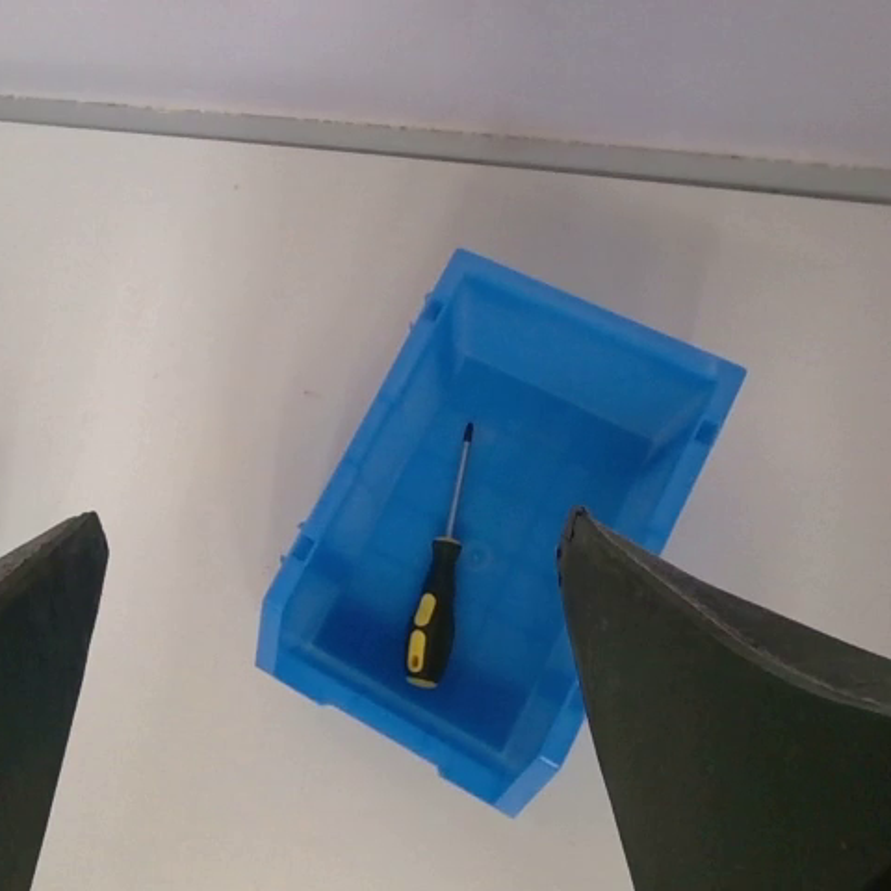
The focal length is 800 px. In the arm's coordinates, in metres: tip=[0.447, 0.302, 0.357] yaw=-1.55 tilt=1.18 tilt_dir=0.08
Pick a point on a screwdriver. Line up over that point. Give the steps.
Screwdriver: pixel (431, 632)
Where the gripper would land: (423, 632)
Error right in the image ≈ 0.005 m
Error up in the image ≈ 0.001 m
Image right, in the arm's axes = (cos(yaw), sin(yaw)) = (cos(-1.55), sin(-1.55)) = (0.021, -1.000)
Image up, in the arm's axes = (-sin(yaw), cos(yaw)) = (1.000, 0.021)
Move = error right × image right + error up × image up = 0.005 × (0.021, -1.000) + 0.001 × (1.000, 0.021) = (0.001, -0.005) m
New position = tip + move = (0.447, 0.302) + (0.001, -0.005) = (0.448, 0.297) m
Distance to move = √(0.001² + (-0.005)²) = 0.005 m
Lined up before the move (within 0.02 m)? 0.005 < 0.02, so yes
